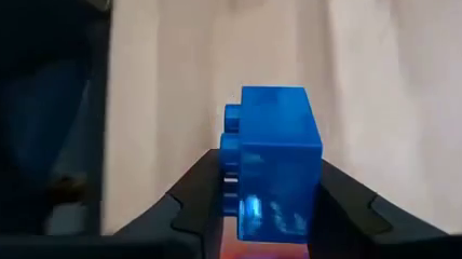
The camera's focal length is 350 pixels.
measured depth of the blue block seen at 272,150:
8cm.
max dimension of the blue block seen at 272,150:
4cm.
